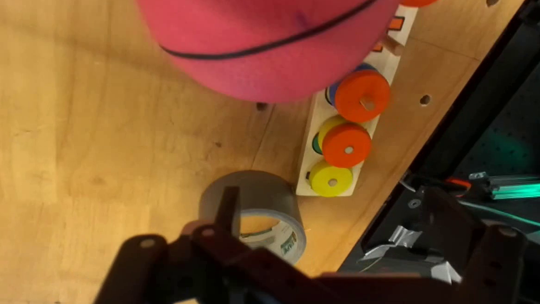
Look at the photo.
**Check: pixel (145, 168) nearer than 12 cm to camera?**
no

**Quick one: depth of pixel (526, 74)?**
41.8 cm

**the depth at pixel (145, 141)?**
26.8 cm

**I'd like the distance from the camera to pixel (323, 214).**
33.9 cm

